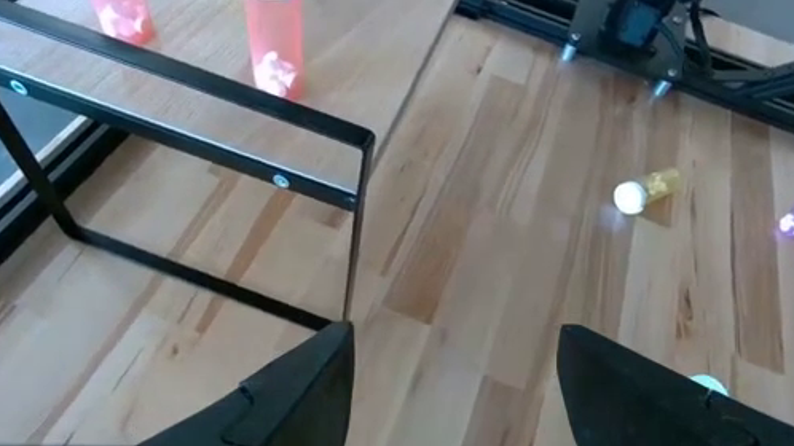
Prompt: If a tool sweeps the red-pink bottle seen at (265, 18) rightward in the camera image, does the red-pink bottle seen at (265, 18) get closer to the white cap seen at (630, 193)?
(a) yes
(b) no
Response: (a) yes

Prompt: To line the red-pink bottle seen at (265, 18) up vertically with the white cap seen at (630, 193) in the picture, must the red-pink bottle seen at (265, 18) slide to the right?
(a) no
(b) yes
Response: (b) yes

Prompt: In a camera frame with z pointing forward, is the z-offset from the red-pink bottle seen at (265, 18) to the white cap seen at (630, 193) positive or negative?
(a) negative
(b) positive
Response: (b) positive

